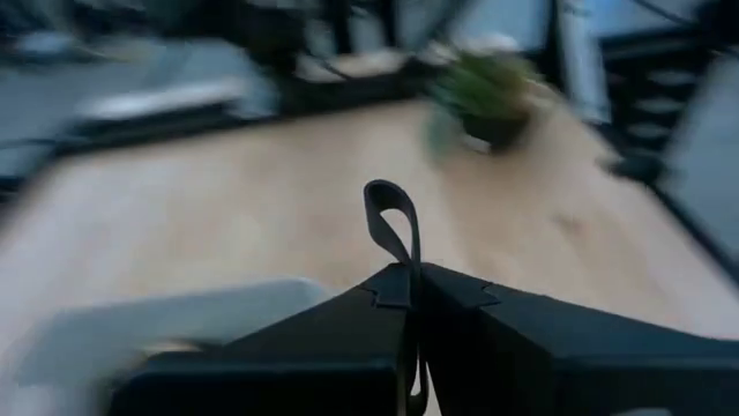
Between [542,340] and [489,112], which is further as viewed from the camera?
[489,112]

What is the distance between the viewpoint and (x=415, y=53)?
49.6 centimetres

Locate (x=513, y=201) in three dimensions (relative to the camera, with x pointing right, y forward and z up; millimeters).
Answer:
(135, 358, 10)

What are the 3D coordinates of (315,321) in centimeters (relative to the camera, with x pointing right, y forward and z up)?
(-0.9, 6.0, -1.8)

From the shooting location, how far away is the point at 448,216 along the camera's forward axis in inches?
14.07

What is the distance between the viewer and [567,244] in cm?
31.6

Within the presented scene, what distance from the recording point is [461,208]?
362 millimetres

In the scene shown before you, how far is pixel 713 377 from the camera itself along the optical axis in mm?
38

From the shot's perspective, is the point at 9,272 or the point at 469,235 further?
the point at 9,272

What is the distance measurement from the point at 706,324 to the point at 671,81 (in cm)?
41.2

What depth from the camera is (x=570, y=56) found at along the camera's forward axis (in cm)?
44.6

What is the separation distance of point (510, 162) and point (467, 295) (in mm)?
352

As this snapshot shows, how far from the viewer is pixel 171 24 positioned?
246 mm

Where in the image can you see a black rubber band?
(390, 220)

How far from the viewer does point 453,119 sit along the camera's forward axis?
1.383 feet

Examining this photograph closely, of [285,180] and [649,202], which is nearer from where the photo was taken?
[649,202]

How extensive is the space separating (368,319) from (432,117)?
0.395 m

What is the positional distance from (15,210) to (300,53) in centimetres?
41.1
